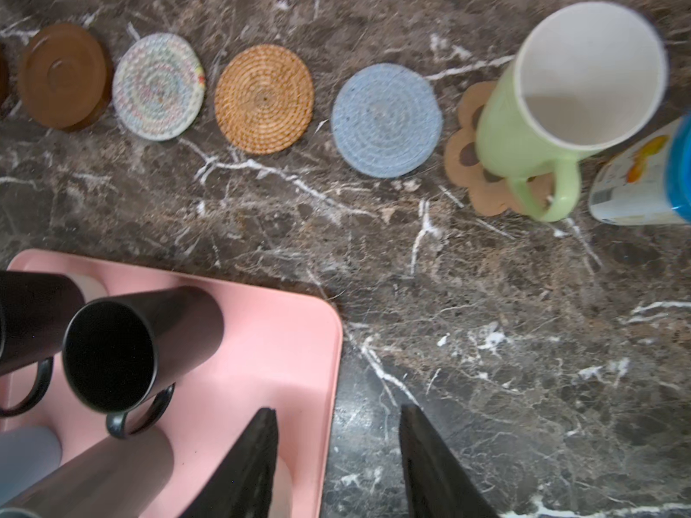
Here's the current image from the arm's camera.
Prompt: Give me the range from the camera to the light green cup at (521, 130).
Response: 18.7 centimetres.

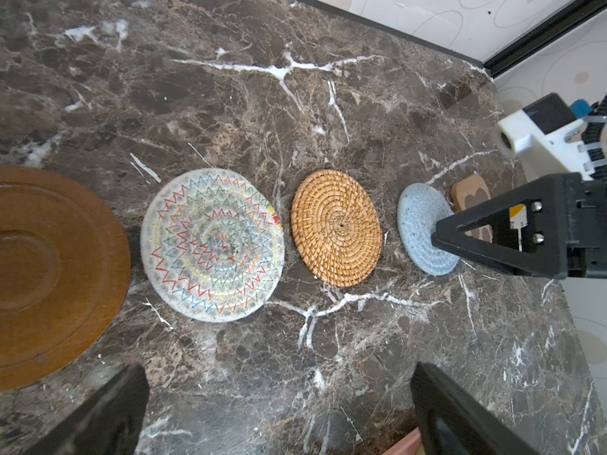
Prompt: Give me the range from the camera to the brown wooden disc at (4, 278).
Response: 12.7 centimetres.

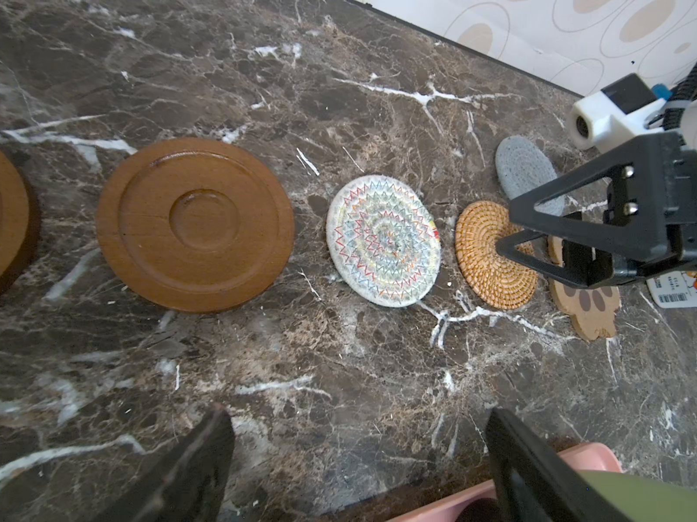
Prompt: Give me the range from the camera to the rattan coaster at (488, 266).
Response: 27.7 centimetres.

